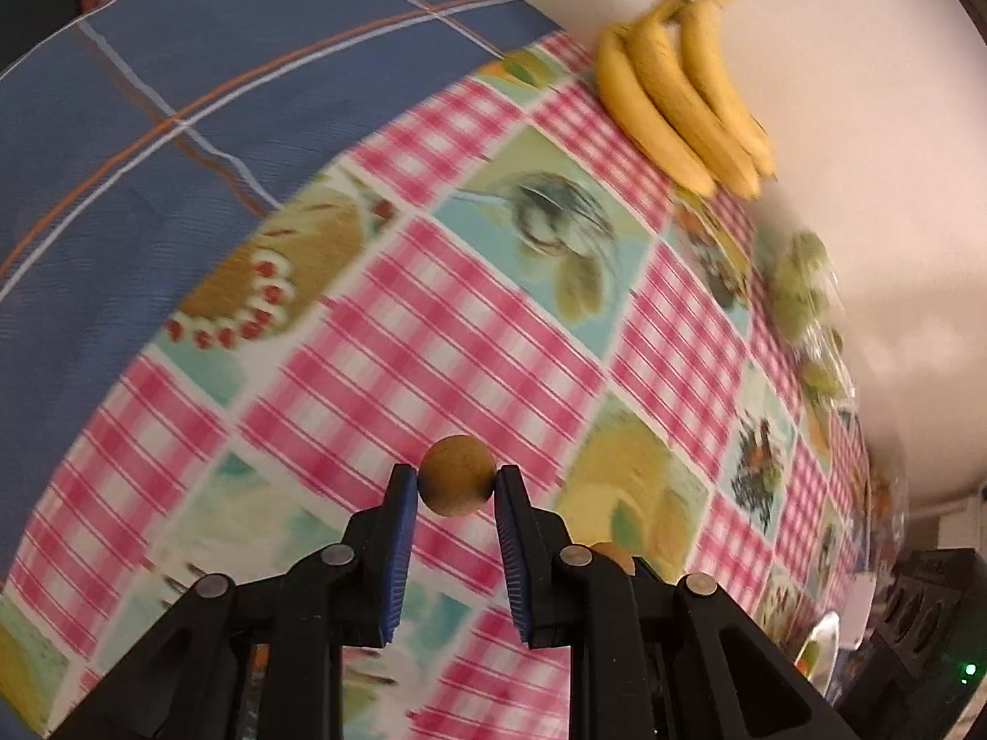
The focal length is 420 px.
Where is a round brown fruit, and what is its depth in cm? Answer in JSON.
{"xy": [456, 471], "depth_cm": 12.2}
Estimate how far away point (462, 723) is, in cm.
13.5
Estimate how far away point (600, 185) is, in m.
0.249
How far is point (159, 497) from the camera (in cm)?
11.8
